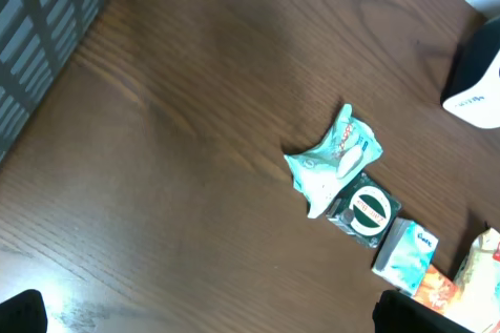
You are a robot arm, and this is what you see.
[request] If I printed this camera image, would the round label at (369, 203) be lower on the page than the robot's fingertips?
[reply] No
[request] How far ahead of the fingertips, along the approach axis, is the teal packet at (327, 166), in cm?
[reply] 26.7 centimeters
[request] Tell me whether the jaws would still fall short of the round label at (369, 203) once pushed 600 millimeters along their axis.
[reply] No
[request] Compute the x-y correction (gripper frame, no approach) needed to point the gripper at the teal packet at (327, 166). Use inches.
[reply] 5.0 inches right, then 2.6 inches down
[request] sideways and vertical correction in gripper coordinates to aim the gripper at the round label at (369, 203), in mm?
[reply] 182 millimeters right, then 109 millimeters down
